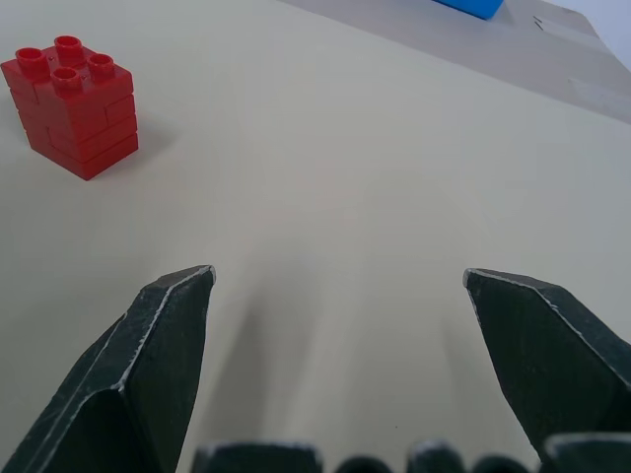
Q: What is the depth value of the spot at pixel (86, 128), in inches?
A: 5.7 in.
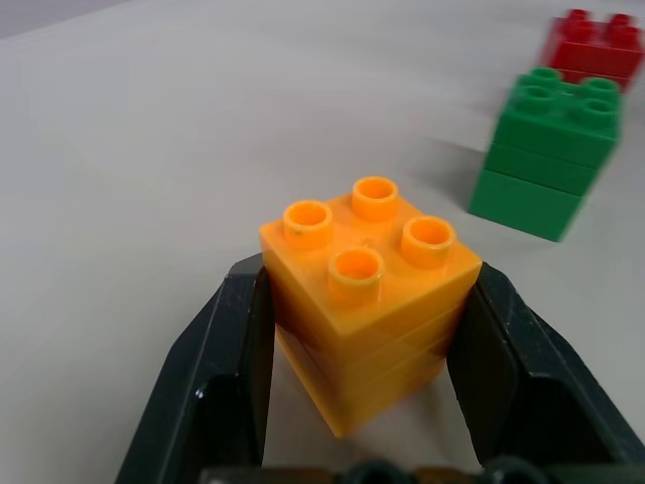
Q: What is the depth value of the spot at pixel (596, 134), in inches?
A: 4.2 in.
